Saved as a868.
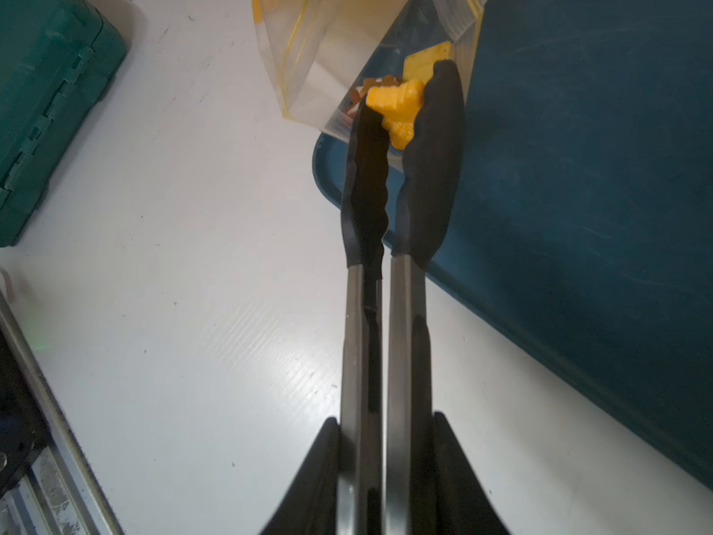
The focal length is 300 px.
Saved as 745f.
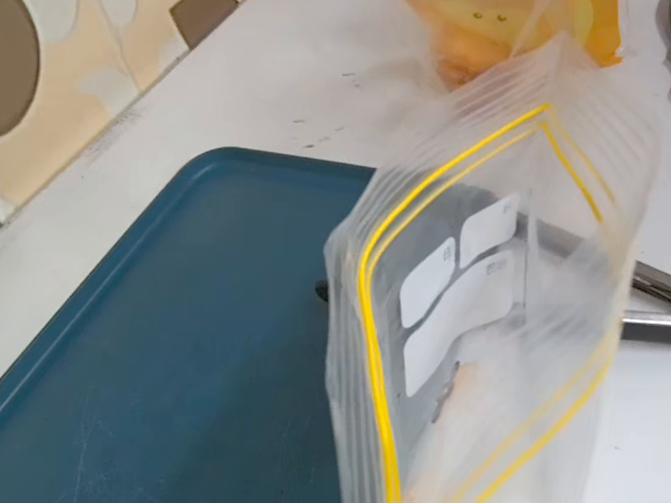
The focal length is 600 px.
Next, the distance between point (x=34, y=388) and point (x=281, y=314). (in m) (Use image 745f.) around 0.163 m
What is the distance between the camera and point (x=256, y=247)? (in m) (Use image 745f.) around 0.427 m
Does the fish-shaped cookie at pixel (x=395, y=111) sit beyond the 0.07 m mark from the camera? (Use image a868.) yep
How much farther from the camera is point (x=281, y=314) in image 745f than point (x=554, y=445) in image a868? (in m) 0.221 m
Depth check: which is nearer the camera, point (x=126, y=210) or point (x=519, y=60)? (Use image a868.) point (x=519, y=60)
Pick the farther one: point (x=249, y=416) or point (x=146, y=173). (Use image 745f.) point (x=146, y=173)
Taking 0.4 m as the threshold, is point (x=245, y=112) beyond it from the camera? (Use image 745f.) yep
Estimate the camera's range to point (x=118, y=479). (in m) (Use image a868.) around 0.250 m
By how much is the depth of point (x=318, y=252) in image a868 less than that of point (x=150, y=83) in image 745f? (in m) 0.449 m
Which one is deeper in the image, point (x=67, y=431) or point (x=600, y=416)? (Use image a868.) point (x=67, y=431)
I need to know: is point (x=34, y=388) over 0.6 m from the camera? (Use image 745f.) nope
